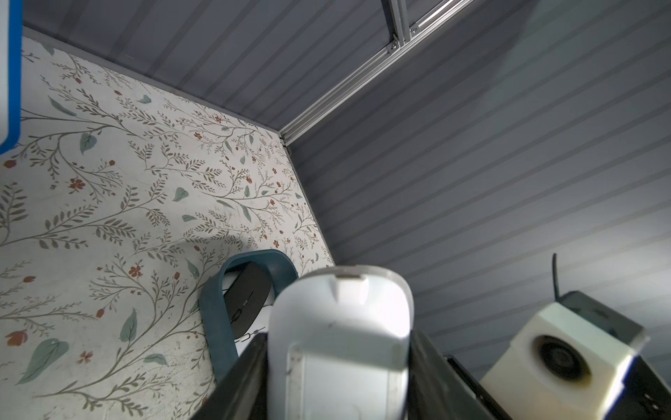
Q: What distance separates the surface at (182, 246) from the camera? [centimetres] Round it. Tell me briefly.
A: Around 34 cm.
Q: Find the distance between the surface at (564, 28) and the camera. [centimetres] Round it. Tell me briefly.
A: Depth: 54 cm.
Q: Need the farther of the surface at (355, 130) and the surface at (235, 240) from the camera. Tell me briefly.
A: Looks like the surface at (355, 130).
Q: From the camera, how far is the surface at (454, 16)? [centimetres] Round it. Tell me briefly.
A: It's about 63 cm away.
